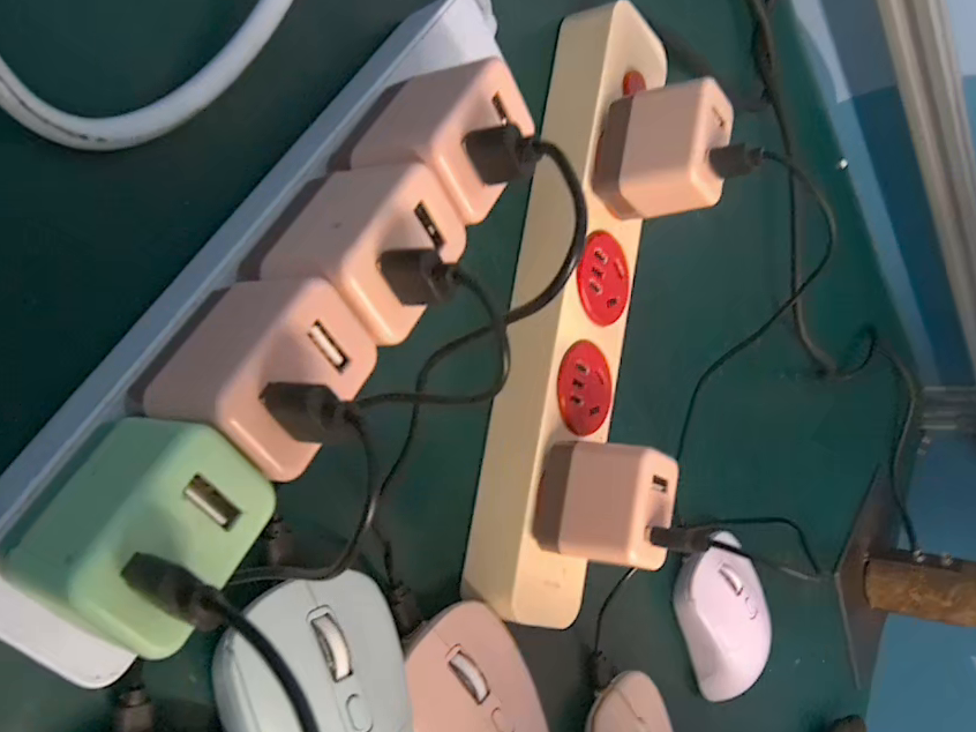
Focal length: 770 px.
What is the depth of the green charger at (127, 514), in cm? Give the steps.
Physical size ≈ 3.7 cm
Opposite edges: (66, 472), (223, 581)
Size in the image = √((223 - 66)² + (581 - 472)²) = 191 px
Distance from the camera = focal length × physical size / size in the image = 770 × 3.7 / 191 = 14.9 cm
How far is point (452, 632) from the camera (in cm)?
28.3
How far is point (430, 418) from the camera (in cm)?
29.2
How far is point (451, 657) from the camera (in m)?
0.278
